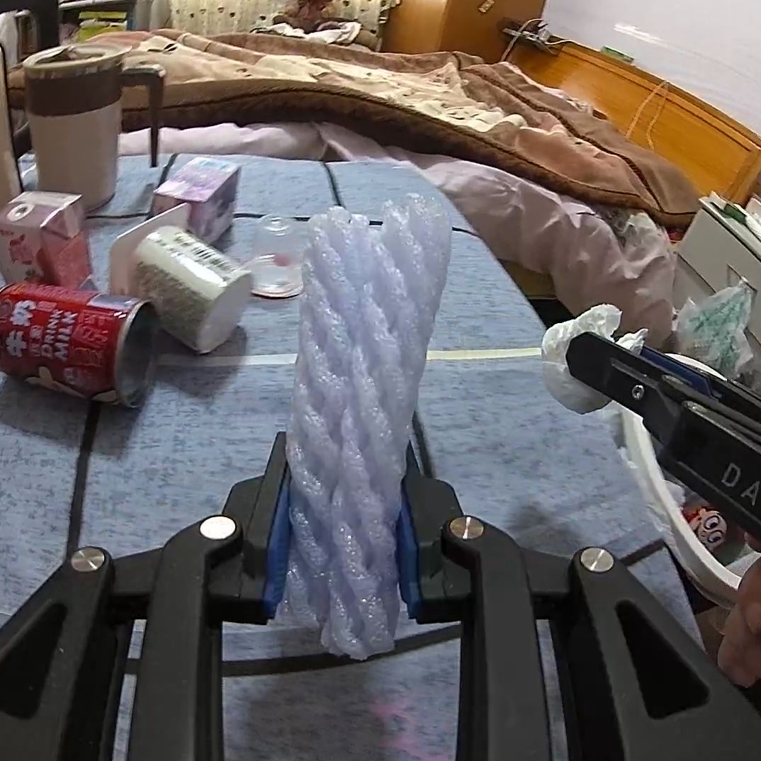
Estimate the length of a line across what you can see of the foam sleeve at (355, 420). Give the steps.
Actual size: about 2.7 cm
Edge pixels: (291, 411), (411, 428)
Apparent size = sqrt((411 - 291)^2 + (428 - 411)^2) = 121 px
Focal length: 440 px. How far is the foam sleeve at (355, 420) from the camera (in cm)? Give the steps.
Distance = focal length * actual size / apparent size = 440 * 2.7 / 121 = 9.8 cm
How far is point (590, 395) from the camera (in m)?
0.154
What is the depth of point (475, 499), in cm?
19.4
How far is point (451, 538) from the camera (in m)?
0.073
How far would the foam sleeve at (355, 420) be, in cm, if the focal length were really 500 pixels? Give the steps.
Distance = focal length * actual size / apparent size = 500 * 2.7 / 121 = 11.2 cm
